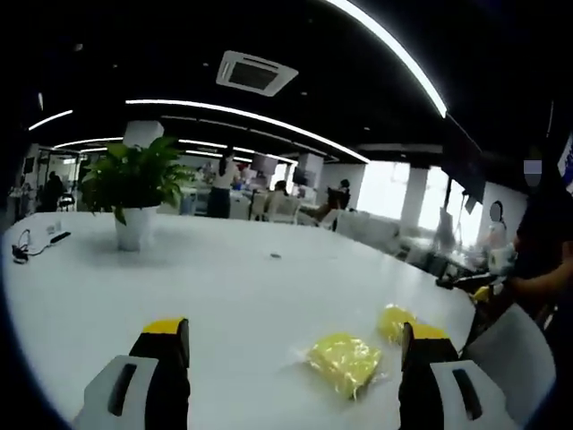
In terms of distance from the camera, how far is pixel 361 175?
5.666 metres

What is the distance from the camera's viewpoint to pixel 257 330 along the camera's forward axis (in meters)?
0.276

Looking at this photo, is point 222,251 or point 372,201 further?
point 372,201

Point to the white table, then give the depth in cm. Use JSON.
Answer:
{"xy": [224, 296], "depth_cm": 34.4}

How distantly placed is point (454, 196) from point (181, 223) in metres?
4.785

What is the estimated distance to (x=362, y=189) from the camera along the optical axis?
5656 millimetres

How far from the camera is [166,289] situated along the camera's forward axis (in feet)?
0.986

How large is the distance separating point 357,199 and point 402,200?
153.9 centimetres

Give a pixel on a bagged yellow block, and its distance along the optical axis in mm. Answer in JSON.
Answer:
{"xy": [344, 361], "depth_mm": 189}

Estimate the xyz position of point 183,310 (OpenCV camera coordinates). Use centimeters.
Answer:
(-19.3, 13.1, 26.6)

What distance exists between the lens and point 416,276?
693 millimetres

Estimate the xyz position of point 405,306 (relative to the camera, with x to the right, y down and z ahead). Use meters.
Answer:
(0.293, 0.196, 0.423)

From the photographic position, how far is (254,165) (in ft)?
10.659

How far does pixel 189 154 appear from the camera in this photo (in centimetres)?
519.1

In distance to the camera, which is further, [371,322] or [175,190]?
[175,190]

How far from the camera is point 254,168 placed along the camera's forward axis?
3.279m

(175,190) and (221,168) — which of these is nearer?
(175,190)

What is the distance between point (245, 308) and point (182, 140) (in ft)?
22.113

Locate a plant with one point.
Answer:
(134, 184)

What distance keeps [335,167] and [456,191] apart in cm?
431.2
